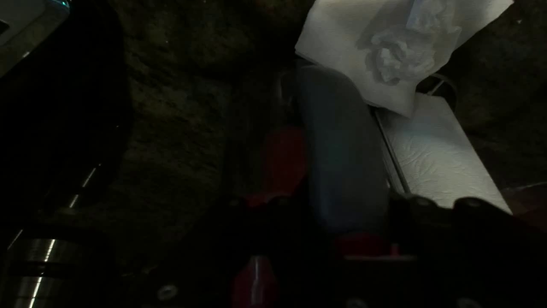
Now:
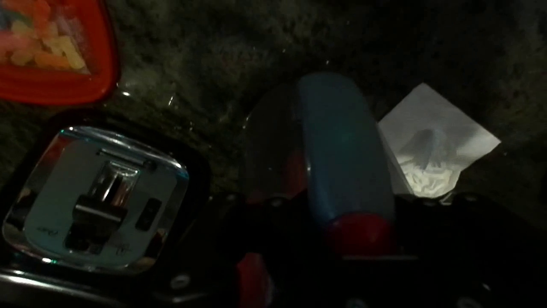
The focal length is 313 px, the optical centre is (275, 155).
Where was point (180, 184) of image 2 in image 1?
[52, 14]
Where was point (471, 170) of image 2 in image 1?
[471, 46]
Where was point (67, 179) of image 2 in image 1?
out of view
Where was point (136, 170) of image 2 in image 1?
out of view
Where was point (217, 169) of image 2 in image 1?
[131, 26]
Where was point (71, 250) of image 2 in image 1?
out of view
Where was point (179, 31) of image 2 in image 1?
out of view
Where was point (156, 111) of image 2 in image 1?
out of view
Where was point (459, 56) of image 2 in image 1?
out of view
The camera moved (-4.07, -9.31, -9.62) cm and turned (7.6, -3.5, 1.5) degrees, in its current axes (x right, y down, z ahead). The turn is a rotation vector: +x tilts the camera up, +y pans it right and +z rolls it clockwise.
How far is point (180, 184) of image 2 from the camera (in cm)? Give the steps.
In image 1: (52, 14)
Lens distortion: small
Without the rotation = (52, 14) rotated by (-7.6, 3.5, -1.5) degrees = (86, 71)
Shift in y = 71 - 184 = -113 px
Pixels from centre = 71 - 155 = -84 px
Depth = (focal length * move down - pixels from centre * move ahead) / shift = (313 * (-9.31) - (-84) * (-9.62)) / (-113) = (-2914.03 - 808.08) / (-113) = -3722.11 / (-113) = 32.9 cm
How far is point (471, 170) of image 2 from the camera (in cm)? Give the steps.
In image 1: (471, 46)
Lens distortion: small
Without the rotation = (471, 46) rotated by (-7.6, 3.5, -1.5) degrees = (488, 82)
Shift in y = 82 - 170 = -88 px
Pixels from centre = 82 - 155 = -73 px
Depth = (focal length * move down - pixels from centre * move ahead) / shift = (313 * (-9.31) - (-73) * (-9.62)) / (-88) = (-2914.03 - 702.26) / (-88) = -3616.29 / (-88) = 41.1 cm
